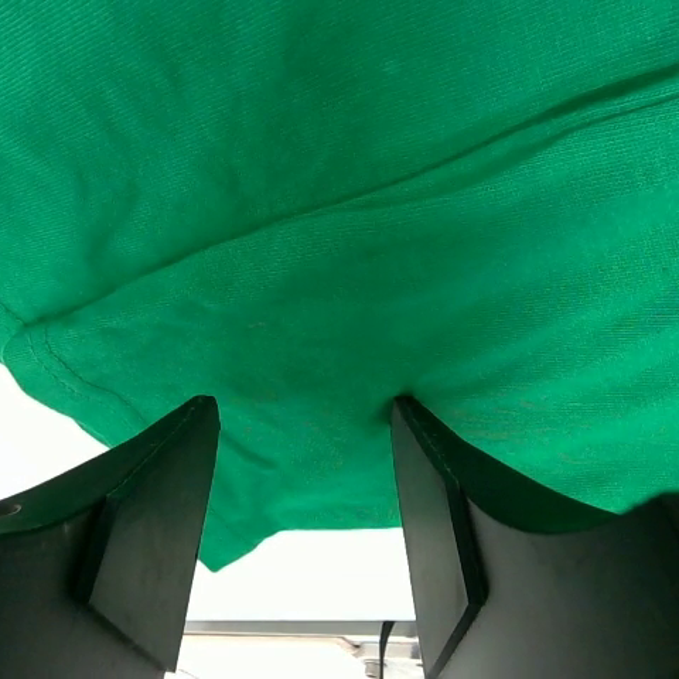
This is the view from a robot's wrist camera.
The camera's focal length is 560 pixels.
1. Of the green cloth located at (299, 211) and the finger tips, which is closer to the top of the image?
the green cloth located at (299, 211)
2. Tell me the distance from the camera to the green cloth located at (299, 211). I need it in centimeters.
11.2
